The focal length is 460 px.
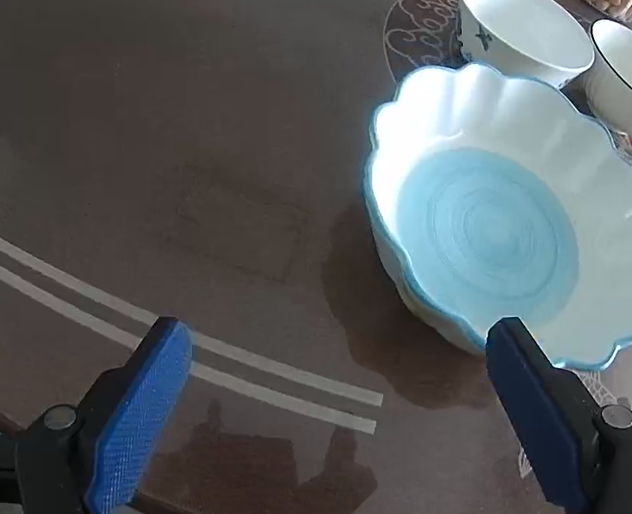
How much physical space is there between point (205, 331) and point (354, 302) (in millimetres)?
72

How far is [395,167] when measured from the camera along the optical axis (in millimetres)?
225

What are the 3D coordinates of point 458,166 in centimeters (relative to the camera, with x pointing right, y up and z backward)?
(8.3, 5.1, -25.3)

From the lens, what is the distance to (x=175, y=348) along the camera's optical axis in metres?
0.108

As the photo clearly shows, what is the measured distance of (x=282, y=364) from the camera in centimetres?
20.2

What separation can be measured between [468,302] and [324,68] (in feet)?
0.584

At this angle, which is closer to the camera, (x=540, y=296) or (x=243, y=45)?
(x=540, y=296)

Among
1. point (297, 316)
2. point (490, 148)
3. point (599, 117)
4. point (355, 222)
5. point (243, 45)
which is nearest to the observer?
point (297, 316)

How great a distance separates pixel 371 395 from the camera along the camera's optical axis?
20.1 centimetres

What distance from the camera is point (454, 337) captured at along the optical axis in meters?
0.185

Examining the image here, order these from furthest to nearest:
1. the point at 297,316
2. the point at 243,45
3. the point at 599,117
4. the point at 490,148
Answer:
1. the point at 599,117
2. the point at 243,45
3. the point at 490,148
4. the point at 297,316

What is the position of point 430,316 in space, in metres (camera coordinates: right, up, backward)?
(0.046, -0.025, -0.181)

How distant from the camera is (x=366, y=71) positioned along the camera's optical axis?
0.292 m

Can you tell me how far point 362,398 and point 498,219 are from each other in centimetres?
12.4

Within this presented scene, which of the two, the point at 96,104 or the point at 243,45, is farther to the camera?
the point at 243,45

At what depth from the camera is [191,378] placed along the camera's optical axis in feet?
0.632

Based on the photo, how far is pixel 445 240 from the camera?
231 mm

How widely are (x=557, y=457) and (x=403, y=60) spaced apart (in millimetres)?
293

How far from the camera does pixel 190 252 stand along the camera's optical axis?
218 mm

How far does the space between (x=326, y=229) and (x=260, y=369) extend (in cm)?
8.0

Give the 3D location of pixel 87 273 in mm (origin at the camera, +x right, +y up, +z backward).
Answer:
(-111, -11, -204)

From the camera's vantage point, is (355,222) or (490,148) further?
(490,148)

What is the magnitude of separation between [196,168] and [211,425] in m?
0.133
